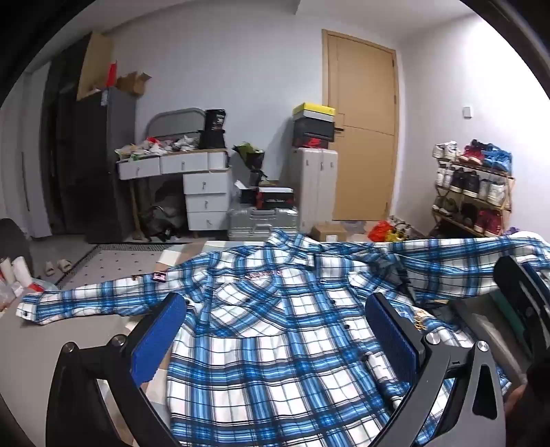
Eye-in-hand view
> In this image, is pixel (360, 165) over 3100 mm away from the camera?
No.
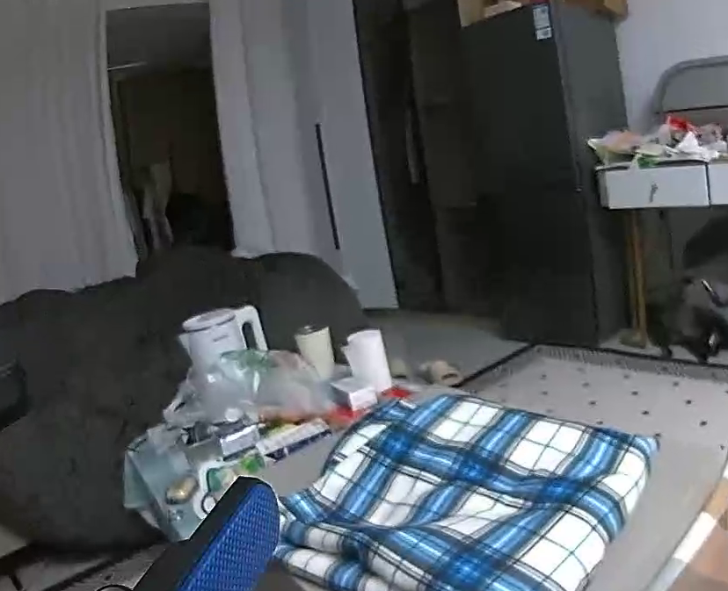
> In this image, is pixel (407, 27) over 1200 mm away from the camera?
Yes.
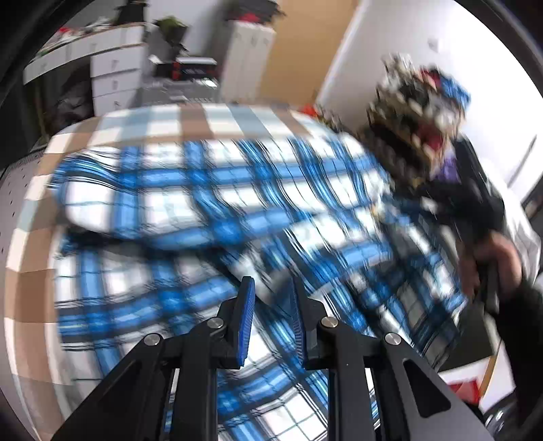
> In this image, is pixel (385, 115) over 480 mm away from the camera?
Yes.
